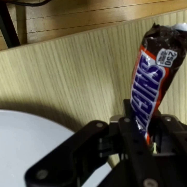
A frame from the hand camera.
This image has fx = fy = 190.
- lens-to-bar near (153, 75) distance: 11 cm
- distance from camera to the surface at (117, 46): 18 cm
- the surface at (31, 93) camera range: 21 cm
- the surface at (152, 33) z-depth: 11 cm
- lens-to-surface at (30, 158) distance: 23 cm
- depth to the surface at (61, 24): 89 cm
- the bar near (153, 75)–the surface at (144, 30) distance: 8 cm
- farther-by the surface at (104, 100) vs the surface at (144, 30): 3 cm
